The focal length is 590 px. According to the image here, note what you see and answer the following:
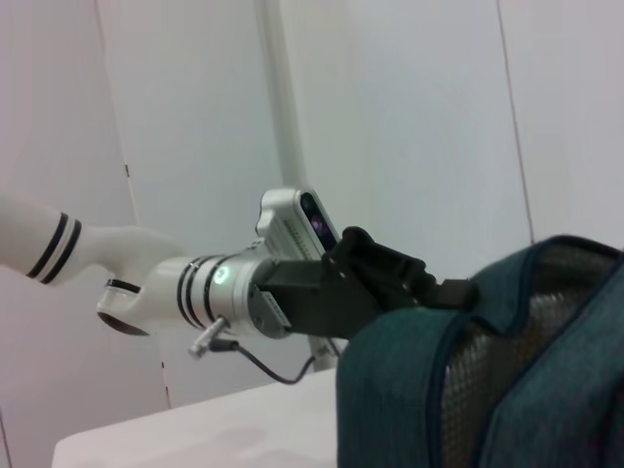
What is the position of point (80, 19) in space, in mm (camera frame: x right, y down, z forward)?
(-602, -549, 1508)

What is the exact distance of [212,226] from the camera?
158.5cm

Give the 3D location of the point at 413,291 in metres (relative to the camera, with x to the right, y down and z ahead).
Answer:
(0.049, 0.028, 0.302)

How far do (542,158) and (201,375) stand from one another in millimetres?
1246

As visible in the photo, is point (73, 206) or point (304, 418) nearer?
point (304, 418)

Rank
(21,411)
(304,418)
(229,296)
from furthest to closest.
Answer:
(21,411) → (304,418) → (229,296)

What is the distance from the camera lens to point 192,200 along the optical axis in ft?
5.174

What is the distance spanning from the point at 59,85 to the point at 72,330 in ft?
2.066

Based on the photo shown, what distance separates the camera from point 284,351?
5.266 ft

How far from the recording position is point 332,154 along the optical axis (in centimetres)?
119.0

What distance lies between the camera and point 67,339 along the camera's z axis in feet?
5.078

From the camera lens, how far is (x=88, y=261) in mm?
451

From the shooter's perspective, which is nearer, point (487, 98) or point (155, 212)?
point (487, 98)

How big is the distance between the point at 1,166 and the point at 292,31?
0.813 metres

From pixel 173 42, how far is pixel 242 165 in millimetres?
353

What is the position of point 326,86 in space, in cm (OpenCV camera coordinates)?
(1.5, -29.3, 115.7)

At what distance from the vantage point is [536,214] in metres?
0.641

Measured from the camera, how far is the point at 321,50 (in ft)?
3.754

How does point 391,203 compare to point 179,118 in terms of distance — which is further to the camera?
point 179,118

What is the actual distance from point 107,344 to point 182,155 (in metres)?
0.540

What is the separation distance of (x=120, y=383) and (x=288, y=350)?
456 millimetres

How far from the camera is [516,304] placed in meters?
0.268

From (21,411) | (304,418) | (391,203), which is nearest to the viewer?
(304,418)
